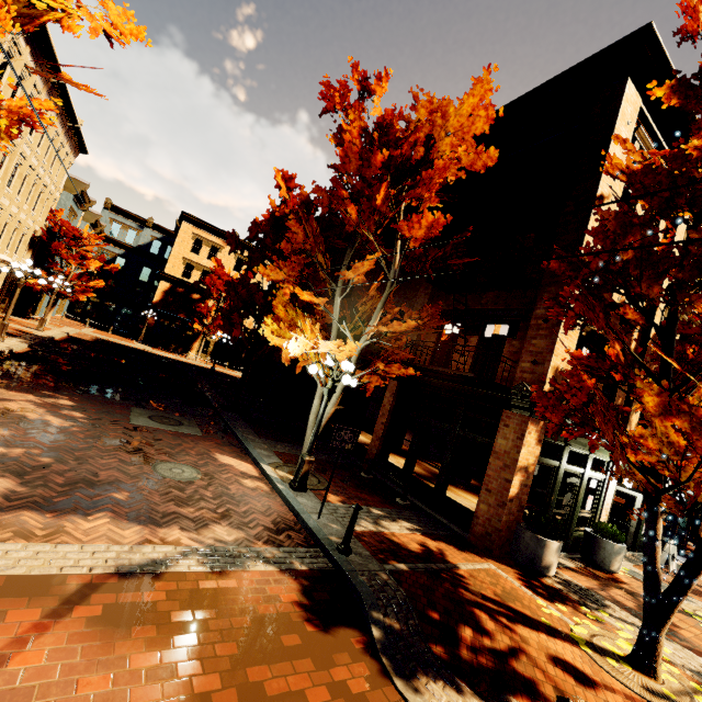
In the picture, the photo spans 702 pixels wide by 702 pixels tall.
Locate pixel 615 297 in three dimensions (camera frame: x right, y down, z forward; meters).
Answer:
(8.08, -1.62, 10.71)

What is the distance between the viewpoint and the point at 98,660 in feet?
10.4

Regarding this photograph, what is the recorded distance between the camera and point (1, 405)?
27.6 ft

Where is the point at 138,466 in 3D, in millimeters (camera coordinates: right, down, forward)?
(-4526, 2468, 7484)

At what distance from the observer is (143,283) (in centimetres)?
4734

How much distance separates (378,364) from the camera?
8.11 m

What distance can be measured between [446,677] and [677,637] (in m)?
6.74

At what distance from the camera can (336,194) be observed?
10.3 m

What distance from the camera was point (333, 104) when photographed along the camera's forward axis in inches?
391

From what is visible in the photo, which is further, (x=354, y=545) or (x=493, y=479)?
(x=493, y=479)

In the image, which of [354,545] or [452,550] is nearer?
[354,545]

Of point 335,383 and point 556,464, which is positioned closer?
point 335,383

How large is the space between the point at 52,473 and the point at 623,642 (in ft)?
34.7

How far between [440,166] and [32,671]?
879 centimetres

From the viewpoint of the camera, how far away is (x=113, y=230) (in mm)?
45250

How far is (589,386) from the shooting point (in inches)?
243

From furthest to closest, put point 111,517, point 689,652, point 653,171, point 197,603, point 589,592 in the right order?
point 589,592 > point 689,652 > point 653,171 > point 111,517 > point 197,603

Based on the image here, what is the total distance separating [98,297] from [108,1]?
46.3 meters

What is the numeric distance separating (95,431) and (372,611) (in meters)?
7.78

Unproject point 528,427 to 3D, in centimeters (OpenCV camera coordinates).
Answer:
(439, 189, 870)

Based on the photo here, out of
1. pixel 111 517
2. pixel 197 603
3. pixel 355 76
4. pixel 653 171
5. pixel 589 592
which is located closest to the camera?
pixel 197 603

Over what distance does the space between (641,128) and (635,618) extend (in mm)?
12573

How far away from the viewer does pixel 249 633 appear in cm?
403
